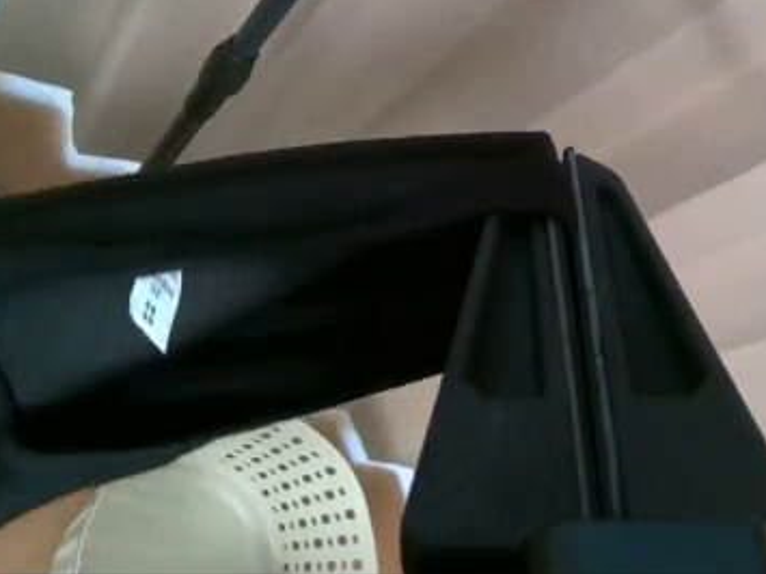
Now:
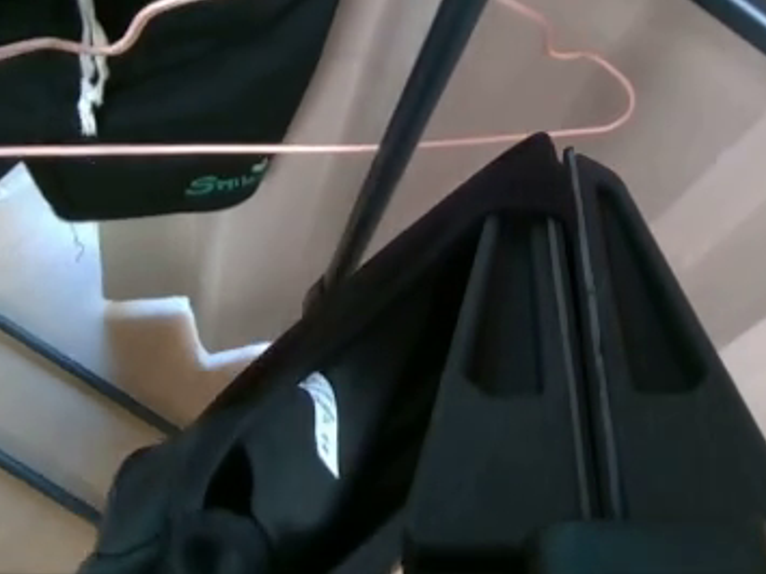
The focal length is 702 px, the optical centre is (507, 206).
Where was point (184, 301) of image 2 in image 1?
[68, 94]
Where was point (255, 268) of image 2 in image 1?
[154, 75]
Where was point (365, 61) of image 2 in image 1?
out of view
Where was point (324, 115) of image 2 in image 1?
out of view
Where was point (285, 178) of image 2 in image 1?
out of view
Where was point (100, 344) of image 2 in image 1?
out of view
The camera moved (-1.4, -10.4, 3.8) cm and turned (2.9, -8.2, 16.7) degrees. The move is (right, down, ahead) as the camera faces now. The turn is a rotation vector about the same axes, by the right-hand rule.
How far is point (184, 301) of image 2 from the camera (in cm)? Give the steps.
Same point in image 1: (68, 94)
Lens distortion: small
With the camera's turn undone = (68, 94) rotated by (-2.9, 8.2, -16.7) degrees = (189, 243)
Shift in y = 243 - 301 = -58 px
Pixels from centre = 243 - 206 = 37 px
Depth = (focal length * move down - pixels from centre * move ahead) / shift = (702 * (-10.4) - 37 * 3.8) / (-58) = (-7300.8 - 140.6) / (-58) = -7441.4 / (-58) = 128.3 cm
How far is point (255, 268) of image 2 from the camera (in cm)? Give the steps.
Same point in image 1: (154, 75)
Lens distortion: small
With the camera's turn undone = (154, 75) rotated by (-2.9, 8.2, -16.7) degrees = (256, 204)
Shift in y = 204 - 268 = -64 px
Pixels from centre = 204 - 206 = -2 px
Depth = (focal length * move down - pixels from centre * move ahead) / shift = (702 * (-10.4) - (-2) * 3.8) / (-64) = (-7300.8 - (-7.6)) / (-64) = -7293.2 / (-64) = 114.0 cm
